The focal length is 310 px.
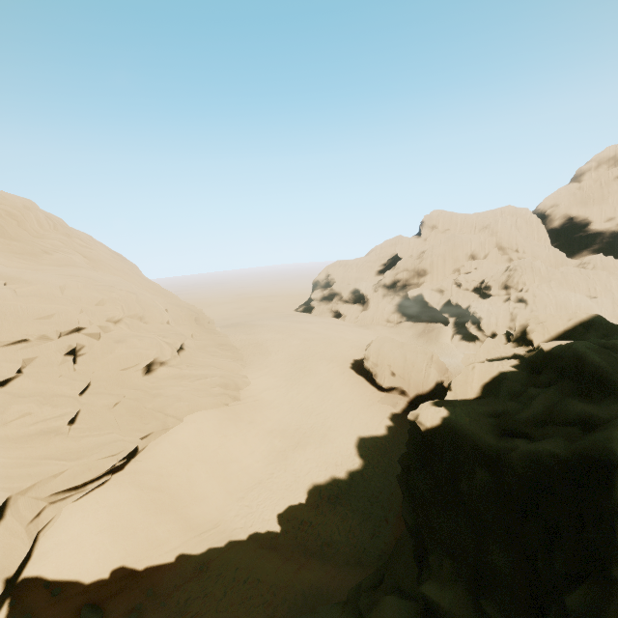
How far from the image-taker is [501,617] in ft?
23.7

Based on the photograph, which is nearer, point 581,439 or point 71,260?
point 581,439

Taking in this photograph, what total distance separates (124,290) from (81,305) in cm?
435

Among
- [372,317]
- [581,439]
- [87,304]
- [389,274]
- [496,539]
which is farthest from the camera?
[389,274]

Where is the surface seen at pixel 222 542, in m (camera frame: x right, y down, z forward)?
(-4.54, 12.24, 16.22)

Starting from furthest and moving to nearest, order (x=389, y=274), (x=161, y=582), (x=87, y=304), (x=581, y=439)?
(x=389, y=274), (x=87, y=304), (x=161, y=582), (x=581, y=439)

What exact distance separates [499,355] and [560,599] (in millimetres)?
19697

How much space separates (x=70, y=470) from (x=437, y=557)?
15331 millimetres

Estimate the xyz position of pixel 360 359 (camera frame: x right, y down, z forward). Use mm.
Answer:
(7032, 6901, 42062)

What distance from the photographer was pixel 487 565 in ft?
25.8

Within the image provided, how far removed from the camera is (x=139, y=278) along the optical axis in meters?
33.3

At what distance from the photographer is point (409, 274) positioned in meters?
71.9

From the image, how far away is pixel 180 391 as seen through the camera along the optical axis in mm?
23094

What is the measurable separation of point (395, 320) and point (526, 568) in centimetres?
6374

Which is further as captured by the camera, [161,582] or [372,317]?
[372,317]

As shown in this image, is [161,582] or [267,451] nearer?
[161,582]

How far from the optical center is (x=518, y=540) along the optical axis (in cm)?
783

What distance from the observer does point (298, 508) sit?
19297mm

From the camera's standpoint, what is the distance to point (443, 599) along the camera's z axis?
7785 mm

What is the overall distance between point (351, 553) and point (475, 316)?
1705 inches

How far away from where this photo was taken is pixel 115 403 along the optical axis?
18.4m

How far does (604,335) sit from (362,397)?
19891 millimetres

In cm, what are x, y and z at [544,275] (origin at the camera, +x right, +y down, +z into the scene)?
(4071, -577, 5350)
